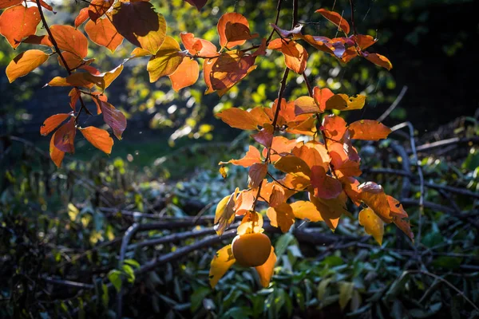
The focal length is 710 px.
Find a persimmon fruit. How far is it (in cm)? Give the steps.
Pixel: (251, 249)
Edges: (233, 252), (271, 246)
Size in pixels = √((271 − 233)² + (252 − 246)²) = 38 px
Actual size ≈ 6.4 cm
Depth = focal length × actual size / size in pixels = 710 × 6.4 / 38 = 119.6 cm
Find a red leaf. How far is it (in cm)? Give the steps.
Pixel: (369, 130)
Edges: (348, 127), (390, 131)
Size in pixels = √((390 − 348)² + (131 − 127)²) = 42 px
Actual size ≈ 7.3 cm
Depth = focal length × actual size / size in pixels = 710 × 7.3 / 42 = 123.4 cm
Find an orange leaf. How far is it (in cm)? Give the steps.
Pixel: (165, 60)
Edges: (150, 81), (177, 42)
Size in pixels = √((177 − 150)² + (81 − 42)²) = 47 px
Actual size ≈ 7.9 cm
Depth = focal length × actual size / size in pixels = 710 × 7.9 / 47 = 119.3 cm
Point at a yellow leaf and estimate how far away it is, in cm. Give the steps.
Pixel: (220, 264)
Edges: (211, 285), (231, 245)
Size in pixels = √((231 − 211)² + (285 − 245)²) = 45 px
Actual size ≈ 8.3 cm
Depth = focal length × actual size / size in pixels = 710 × 8.3 / 45 = 131.0 cm
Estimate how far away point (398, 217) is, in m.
1.201
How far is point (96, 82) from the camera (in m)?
1.093
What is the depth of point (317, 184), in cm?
112.2
